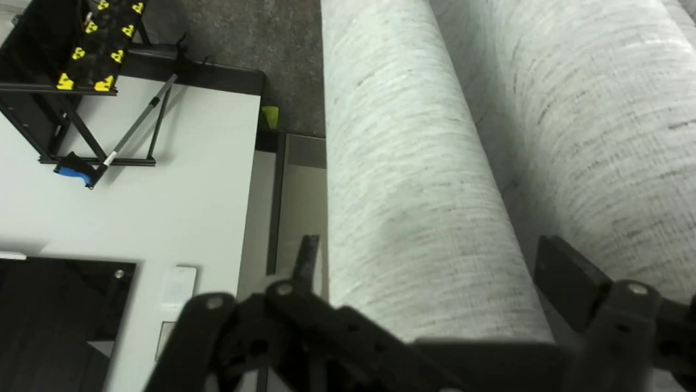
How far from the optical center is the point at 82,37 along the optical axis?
1.24 m

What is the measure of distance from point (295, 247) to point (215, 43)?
98.5 cm

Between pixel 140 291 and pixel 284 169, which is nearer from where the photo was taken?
pixel 140 291

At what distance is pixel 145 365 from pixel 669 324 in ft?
4.66

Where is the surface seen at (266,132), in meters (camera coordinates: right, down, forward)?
(-0.444, -0.346, 2.144)

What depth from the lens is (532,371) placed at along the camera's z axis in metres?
0.09

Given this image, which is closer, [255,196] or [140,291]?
[140,291]

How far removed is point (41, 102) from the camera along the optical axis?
1.39m

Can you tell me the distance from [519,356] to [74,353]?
4.875 feet

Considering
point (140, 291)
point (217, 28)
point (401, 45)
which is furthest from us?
point (217, 28)

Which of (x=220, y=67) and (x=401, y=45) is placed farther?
(x=220, y=67)

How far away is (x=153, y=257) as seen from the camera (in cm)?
138.1

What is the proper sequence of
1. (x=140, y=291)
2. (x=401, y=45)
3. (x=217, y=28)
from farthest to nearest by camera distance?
1. (x=217, y=28)
2. (x=140, y=291)
3. (x=401, y=45)

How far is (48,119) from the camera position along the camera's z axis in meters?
1.43

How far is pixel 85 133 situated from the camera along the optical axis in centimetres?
136.1

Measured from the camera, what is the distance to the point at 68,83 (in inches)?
44.83

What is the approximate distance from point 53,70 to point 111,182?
423mm

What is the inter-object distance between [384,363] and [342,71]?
0.637 ft

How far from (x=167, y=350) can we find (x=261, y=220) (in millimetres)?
1862

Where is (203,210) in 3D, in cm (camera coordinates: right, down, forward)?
(-54.4, 5.2, 148.9)

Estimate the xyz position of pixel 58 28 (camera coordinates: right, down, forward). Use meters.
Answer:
(-1.028, -0.598, 1.414)

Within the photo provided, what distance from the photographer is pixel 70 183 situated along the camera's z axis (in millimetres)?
1418

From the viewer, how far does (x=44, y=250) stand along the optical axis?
1313 mm
